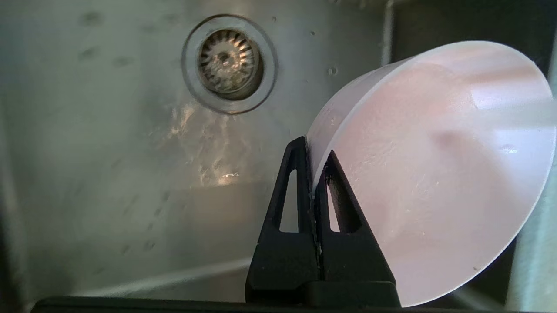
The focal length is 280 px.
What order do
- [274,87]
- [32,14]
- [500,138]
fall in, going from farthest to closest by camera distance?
1. [274,87]
2. [32,14]
3. [500,138]

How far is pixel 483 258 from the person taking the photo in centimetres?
17.2

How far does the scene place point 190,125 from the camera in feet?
1.091

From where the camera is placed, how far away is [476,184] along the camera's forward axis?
0.186 meters

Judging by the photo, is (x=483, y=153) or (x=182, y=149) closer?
(x=483, y=153)

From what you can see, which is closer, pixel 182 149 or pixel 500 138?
pixel 500 138

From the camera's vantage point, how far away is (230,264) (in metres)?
0.351

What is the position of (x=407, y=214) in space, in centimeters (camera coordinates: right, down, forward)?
(9.0, 3.7, 19.7)

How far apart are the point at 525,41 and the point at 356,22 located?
18.2cm

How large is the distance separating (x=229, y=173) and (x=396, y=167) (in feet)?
0.716

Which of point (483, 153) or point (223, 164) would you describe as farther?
point (223, 164)

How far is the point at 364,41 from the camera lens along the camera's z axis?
1.239 feet

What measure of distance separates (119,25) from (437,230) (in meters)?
0.336

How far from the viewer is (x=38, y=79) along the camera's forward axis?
0.868ft

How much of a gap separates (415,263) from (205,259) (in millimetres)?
245

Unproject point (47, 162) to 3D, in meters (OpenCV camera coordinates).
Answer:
(-0.234, 0.002, 0.280)

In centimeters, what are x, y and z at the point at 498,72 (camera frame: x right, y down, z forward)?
(11.5, -4.7, 14.8)

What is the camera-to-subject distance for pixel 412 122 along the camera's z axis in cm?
17.5

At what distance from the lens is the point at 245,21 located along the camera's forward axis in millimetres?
326

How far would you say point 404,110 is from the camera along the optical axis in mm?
169

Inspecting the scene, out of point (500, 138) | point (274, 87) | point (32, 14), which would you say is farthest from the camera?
point (274, 87)
